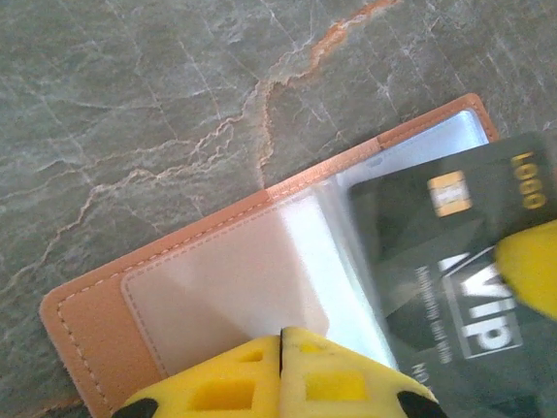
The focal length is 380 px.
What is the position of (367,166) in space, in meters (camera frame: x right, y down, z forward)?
(0.028, -0.013, 0.119)

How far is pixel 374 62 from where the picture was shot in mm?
132

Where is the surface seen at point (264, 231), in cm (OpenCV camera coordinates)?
(-0.4, 0.6, 10.2)

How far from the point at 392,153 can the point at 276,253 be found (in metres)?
0.054

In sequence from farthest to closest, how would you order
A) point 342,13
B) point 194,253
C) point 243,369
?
point 342,13 > point 194,253 > point 243,369

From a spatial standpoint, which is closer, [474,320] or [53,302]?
[53,302]

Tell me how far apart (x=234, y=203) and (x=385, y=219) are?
42 millimetres

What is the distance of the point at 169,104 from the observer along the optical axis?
0.320ft

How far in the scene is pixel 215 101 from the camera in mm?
103

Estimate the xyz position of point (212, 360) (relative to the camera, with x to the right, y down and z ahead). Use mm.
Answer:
(-13, 30, 76)

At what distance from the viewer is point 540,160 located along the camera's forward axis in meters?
0.101

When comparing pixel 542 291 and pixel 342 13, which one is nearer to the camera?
pixel 542 291

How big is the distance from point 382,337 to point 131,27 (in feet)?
0.353

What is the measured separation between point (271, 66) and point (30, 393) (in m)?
0.099

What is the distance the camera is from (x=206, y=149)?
0.328 ft

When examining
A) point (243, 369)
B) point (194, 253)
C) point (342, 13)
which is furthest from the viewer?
point (342, 13)

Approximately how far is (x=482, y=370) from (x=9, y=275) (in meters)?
0.121

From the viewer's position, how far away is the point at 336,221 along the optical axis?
110 mm

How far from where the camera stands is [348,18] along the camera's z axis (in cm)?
13.0

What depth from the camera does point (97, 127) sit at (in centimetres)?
8.9

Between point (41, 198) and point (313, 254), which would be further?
point (313, 254)

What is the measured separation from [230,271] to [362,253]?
0.126 ft

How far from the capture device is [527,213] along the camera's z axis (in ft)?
0.335
